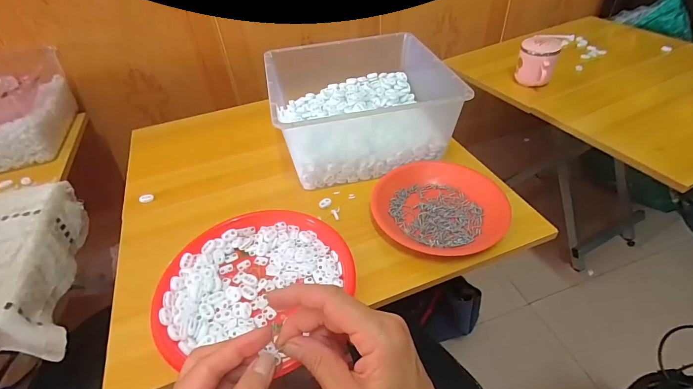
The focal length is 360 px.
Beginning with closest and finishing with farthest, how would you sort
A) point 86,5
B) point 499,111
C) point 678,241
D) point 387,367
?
1. point 387,367
2. point 86,5
3. point 678,241
4. point 499,111

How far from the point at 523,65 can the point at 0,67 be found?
3.654ft

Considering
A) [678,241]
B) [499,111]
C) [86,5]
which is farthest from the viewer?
[499,111]

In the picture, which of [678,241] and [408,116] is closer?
[408,116]

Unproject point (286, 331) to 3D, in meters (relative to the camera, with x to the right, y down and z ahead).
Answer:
(-0.042, 0.097, 0.253)

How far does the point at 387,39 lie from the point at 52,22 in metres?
0.690

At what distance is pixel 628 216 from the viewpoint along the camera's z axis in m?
1.033

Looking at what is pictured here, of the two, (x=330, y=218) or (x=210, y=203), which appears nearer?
(x=330, y=218)

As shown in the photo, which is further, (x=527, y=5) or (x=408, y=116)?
(x=527, y=5)

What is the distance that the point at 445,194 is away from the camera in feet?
1.864

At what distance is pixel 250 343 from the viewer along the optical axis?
24.1 cm

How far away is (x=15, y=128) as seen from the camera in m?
0.641

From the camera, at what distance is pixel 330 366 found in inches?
9.20

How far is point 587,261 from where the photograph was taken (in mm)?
1010

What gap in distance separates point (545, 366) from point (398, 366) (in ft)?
2.785

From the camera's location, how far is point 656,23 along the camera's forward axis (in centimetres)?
102.2

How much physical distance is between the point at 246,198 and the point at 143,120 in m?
0.509

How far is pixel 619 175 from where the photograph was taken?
3.359 ft

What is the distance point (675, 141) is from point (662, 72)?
0.539 ft

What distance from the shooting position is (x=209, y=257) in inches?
19.17

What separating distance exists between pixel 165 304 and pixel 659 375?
0.657m

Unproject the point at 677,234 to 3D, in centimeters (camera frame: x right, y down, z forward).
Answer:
(95.2, 11.6, 102.9)

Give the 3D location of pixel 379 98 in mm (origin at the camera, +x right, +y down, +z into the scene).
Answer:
(62, -184, 686)
